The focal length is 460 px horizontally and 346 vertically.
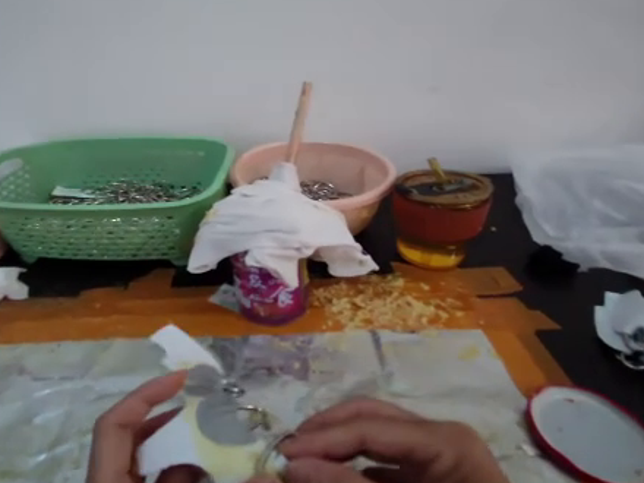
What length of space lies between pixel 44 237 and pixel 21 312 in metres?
0.091

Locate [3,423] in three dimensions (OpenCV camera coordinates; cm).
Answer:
(-22.5, 16.5, 36.4)

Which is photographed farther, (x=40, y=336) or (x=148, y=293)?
(x=148, y=293)

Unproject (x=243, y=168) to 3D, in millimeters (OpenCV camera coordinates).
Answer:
(-90, -109, 528)

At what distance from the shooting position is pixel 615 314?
0.482 meters

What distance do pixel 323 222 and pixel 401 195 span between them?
0.404 feet

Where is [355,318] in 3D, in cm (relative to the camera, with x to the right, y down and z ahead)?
(2.6, 8.3, 46.2)

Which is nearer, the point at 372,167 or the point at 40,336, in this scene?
the point at 40,336

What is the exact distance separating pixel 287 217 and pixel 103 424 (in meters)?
0.189

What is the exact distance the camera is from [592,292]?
0.505 metres

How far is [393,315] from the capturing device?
1.534 feet

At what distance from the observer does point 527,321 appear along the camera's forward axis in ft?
1.564

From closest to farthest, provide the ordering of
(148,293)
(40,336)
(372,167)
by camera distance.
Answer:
(40,336)
(148,293)
(372,167)

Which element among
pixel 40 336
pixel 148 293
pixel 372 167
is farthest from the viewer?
pixel 372 167

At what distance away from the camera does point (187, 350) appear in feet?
1.228

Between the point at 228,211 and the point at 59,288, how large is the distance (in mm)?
236

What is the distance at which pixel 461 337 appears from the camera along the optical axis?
45.3cm

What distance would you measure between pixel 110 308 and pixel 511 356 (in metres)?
0.343

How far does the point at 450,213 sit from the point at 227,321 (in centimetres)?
24.0

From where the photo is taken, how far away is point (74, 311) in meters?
0.450

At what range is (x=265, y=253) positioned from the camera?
353 millimetres

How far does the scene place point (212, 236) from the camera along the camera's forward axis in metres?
0.375
